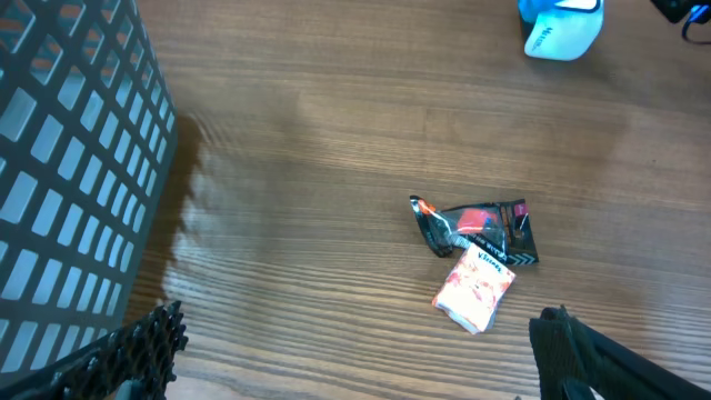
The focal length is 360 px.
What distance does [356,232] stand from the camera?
1.294 ft

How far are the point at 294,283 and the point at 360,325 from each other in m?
0.078

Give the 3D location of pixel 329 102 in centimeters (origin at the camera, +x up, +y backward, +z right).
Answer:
(12.5, -45.8, -3.4)

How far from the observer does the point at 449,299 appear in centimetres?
34.2

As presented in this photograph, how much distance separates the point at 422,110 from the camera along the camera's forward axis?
0.465 metres

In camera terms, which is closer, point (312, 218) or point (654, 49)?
point (312, 218)

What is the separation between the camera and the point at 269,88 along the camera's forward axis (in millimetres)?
459

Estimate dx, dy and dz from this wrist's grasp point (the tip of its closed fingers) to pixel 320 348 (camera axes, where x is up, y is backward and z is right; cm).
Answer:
(-10.8, -25.2, -3.3)

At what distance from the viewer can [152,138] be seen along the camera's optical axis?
333 mm

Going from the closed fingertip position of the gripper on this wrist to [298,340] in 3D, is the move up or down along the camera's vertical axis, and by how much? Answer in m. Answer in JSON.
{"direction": "down", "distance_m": 0.101}

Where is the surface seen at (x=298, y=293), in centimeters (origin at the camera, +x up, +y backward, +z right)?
(-9.4, -36.5, -5.9)

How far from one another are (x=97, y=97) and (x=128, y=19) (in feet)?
0.234

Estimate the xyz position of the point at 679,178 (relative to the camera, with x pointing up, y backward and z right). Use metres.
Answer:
(0.029, -0.456, 0.414)

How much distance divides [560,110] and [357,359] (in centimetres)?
41.3

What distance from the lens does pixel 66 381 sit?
0.202ft

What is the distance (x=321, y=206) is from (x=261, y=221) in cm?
6.7

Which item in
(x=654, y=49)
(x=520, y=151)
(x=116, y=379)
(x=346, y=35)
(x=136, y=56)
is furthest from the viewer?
(x=654, y=49)

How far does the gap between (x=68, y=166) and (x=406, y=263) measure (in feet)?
0.976

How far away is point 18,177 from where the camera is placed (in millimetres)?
183

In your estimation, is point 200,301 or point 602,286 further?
point 602,286

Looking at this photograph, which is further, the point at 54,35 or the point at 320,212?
the point at 320,212

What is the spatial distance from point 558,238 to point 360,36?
369 millimetres

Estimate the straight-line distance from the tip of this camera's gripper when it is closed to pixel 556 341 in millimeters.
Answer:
50

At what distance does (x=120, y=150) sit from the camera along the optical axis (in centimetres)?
27.9

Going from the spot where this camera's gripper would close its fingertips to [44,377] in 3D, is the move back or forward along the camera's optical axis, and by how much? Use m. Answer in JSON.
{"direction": "back", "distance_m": 0.034}

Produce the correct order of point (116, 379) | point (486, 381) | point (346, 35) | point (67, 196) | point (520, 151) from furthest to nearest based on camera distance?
point (346, 35), point (520, 151), point (486, 381), point (67, 196), point (116, 379)

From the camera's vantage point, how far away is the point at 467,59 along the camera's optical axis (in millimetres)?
506
